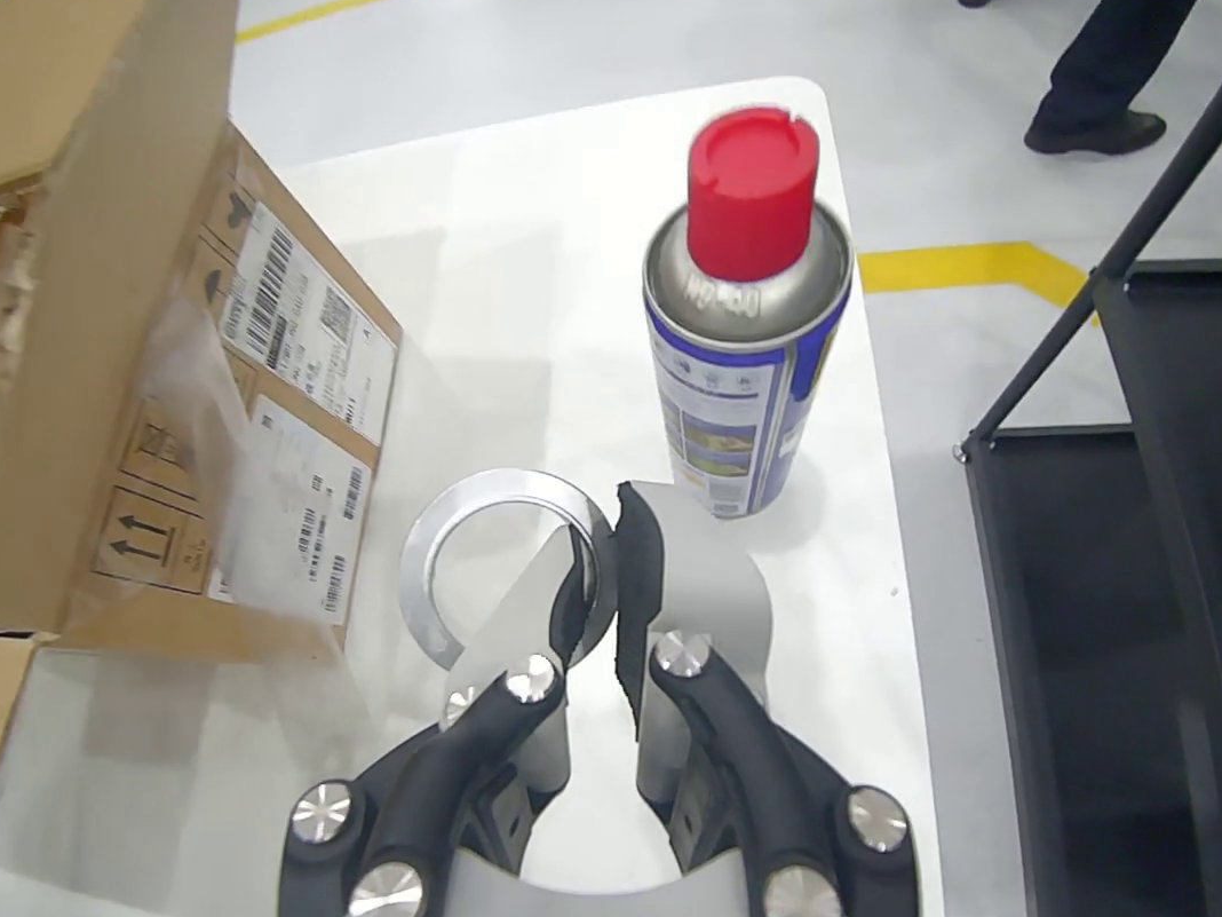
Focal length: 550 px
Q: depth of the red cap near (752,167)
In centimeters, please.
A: 12.5 cm
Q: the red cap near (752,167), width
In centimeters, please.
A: 2.9 cm
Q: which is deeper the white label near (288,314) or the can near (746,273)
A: The white label
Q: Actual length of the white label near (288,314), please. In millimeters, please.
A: 119 mm
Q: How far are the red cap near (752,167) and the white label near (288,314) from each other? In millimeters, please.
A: 255 mm
